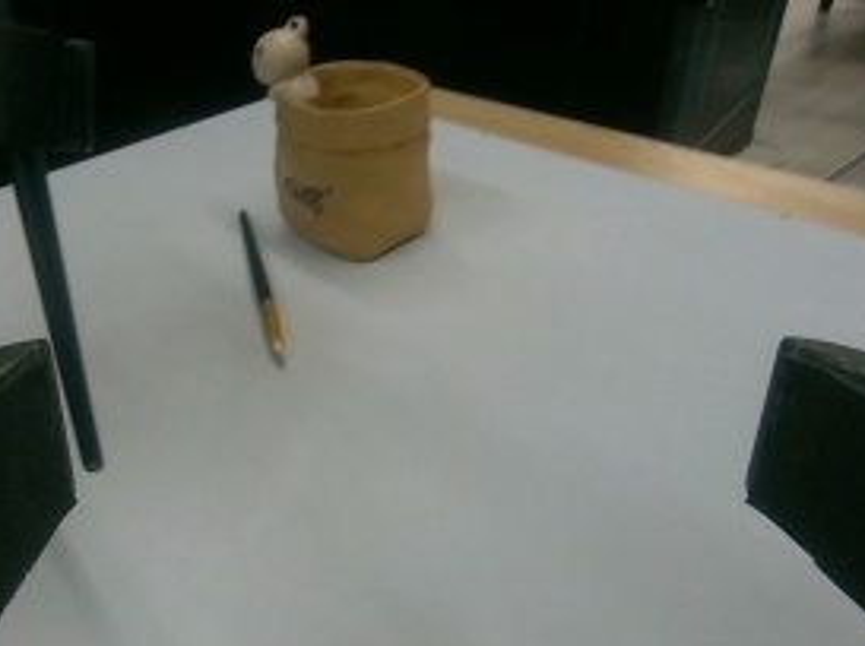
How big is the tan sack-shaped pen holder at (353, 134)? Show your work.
Physical span ≈ 10.4 cm
Edge pixels: (354, 61), (354, 258)
Span in the image = 258 − 61 = 197 px
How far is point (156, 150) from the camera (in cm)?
50.5
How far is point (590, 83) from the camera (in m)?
1.334
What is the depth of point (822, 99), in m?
2.398
